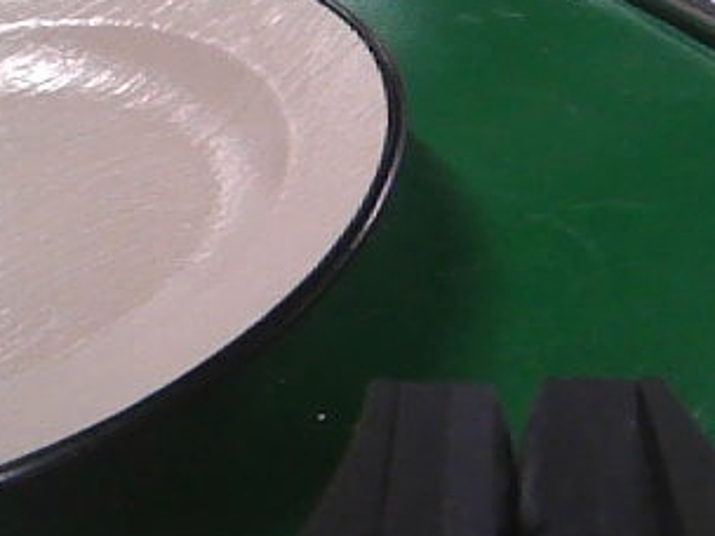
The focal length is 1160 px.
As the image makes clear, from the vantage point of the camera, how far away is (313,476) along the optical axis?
0.267 metres

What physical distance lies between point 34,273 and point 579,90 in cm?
17.1

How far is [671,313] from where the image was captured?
29.0 cm

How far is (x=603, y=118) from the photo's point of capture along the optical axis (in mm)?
352

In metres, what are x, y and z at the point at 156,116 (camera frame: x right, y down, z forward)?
(-0.057, -0.044, 0.340)

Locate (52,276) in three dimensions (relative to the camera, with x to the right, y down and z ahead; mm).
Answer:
(-75, 1, 303)

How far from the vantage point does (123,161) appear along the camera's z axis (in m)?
0.332

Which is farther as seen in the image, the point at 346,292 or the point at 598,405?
the point at 346,292

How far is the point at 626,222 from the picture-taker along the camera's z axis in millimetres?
317

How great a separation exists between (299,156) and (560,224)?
7.6 centimetres

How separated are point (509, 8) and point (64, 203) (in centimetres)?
17.2

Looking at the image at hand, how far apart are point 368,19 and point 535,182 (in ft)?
0.370

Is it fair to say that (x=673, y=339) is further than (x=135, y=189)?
No

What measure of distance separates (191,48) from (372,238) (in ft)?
0.267

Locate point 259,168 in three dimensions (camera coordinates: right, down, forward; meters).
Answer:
(-0.025, -0.026, 0.310)

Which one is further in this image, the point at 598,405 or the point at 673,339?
the point at 673,339

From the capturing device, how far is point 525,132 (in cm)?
35.1

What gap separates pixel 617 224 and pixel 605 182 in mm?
19

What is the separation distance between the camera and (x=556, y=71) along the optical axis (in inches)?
14.70

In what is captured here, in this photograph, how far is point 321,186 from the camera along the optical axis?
0.276 metres

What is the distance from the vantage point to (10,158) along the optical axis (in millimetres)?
339

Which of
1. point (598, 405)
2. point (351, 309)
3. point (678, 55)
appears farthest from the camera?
point (678, 55)

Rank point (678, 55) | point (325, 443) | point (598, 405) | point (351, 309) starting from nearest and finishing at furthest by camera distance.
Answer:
point (598, 405)
point (325, 443)
point (351, 309)
point (678, 55)
